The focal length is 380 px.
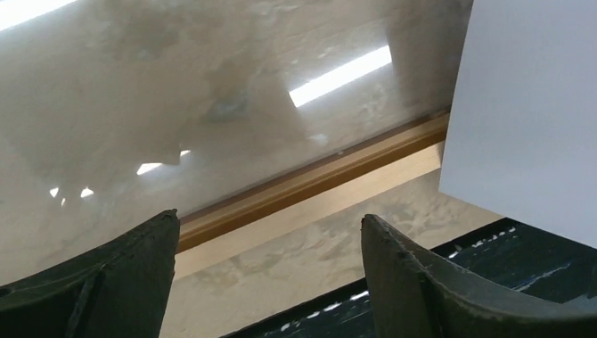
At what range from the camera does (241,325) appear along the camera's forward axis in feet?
0.790

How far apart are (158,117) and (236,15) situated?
54 millimetres

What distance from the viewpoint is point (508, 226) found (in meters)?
0.272

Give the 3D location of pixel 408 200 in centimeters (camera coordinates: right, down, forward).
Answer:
(6.5, 1.8, 22.7)

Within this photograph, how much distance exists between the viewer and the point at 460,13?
17.9 centimetres

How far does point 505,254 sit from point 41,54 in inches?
12.06

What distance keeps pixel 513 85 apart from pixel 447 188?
0.067 metres

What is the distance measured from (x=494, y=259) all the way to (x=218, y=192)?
21.2 centimetres

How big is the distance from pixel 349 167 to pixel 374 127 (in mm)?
25

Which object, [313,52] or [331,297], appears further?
[331,297]

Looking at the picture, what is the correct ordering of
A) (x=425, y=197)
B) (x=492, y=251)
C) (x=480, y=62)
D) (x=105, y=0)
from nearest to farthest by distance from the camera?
(x=105, y=0) → (x=480, y=62) → (x=425, y=197) → (x=492, y=251)

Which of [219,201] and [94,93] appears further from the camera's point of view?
[219,201]

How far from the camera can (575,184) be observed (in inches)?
6.39

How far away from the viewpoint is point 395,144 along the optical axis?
0.204 metres

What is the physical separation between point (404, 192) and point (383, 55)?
83 millimetres

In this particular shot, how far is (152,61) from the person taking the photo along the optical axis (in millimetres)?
152

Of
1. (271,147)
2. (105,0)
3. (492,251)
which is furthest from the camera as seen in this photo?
(492,251)

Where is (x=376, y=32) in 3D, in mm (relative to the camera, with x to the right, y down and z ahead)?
(35, -62, 172)

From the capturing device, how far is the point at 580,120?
14.9cm

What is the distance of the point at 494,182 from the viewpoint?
0.185 meters

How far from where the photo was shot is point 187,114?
6.56 inches

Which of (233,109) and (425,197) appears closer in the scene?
(233,109)

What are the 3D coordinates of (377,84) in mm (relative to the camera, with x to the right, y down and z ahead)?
(38, -41, 185)
